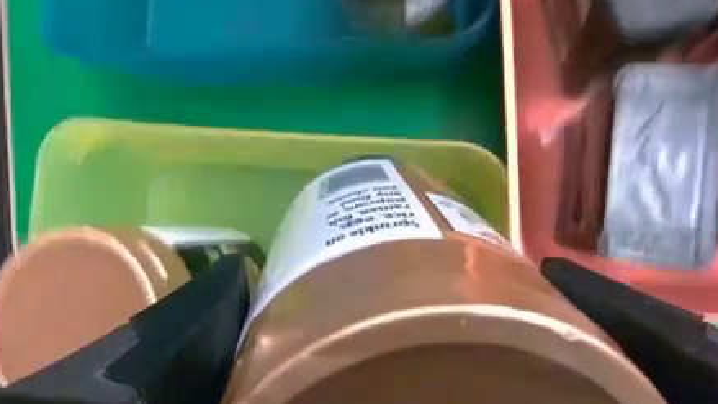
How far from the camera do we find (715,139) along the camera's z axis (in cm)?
14.8

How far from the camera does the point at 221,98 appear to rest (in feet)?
0.888

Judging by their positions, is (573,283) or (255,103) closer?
(573,283)

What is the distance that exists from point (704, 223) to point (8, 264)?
0.195 meters

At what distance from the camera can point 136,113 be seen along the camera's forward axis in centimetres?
27.9

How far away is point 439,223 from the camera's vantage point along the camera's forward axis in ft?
0.286

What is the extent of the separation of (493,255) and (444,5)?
13.1 centimetres

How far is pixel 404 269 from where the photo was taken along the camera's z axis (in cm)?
7.0

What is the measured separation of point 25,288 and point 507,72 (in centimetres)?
15.5

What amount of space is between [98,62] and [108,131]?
1.26 inches

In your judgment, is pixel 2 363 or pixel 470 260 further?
pixel 2 363

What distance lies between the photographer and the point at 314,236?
9.3cm

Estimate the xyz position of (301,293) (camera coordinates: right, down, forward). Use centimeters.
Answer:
(-0.8, 1.2, 7.3)

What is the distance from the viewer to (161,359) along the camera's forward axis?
66 mm

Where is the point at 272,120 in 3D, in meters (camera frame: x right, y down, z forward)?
(-0.043, -0.041, 0.264)

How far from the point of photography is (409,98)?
252mm

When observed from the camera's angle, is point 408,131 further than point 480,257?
Yes

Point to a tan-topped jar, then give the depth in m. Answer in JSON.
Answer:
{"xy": [432, 324], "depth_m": 0.059}
